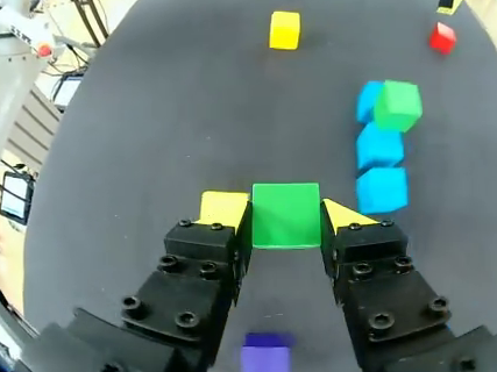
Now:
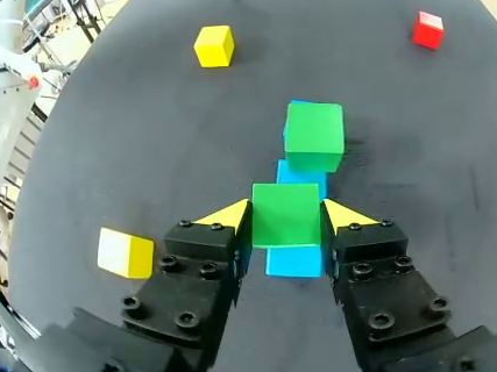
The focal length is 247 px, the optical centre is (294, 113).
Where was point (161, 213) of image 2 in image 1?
[253, 174]
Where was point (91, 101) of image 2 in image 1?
[141, 70]
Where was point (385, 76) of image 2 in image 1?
[415, 71]
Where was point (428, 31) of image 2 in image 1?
[444, 40]
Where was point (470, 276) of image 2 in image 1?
[484, 218]
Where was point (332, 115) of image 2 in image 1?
[411, 92]
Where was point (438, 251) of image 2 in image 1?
[462, 197]
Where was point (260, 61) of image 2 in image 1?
[321, 48]
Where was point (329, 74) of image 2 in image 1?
[377, 66]
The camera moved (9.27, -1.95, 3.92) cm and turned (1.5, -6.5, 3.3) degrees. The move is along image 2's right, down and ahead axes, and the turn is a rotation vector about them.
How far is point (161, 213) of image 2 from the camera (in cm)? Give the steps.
Match in image 1: (253, 174)
Lens distortion: too large to triangulate
Depth ≈ 15.5 cm
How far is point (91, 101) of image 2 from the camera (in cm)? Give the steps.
Match in image 1: (141, 70)
Lens distortion: too large to triangulate
Depth ≈ 21.9 cm
